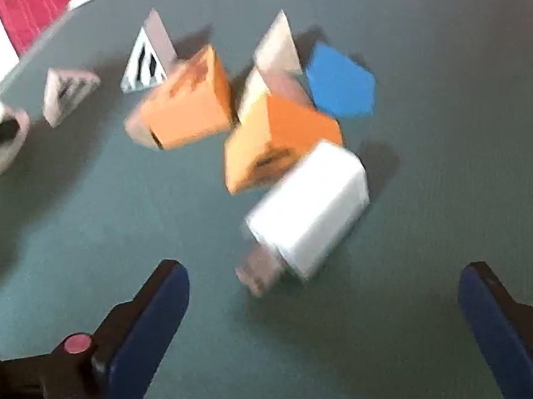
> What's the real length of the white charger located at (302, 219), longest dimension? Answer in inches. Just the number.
2.4
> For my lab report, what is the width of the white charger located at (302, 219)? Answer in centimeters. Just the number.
3.2
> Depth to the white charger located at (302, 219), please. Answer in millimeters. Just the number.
128
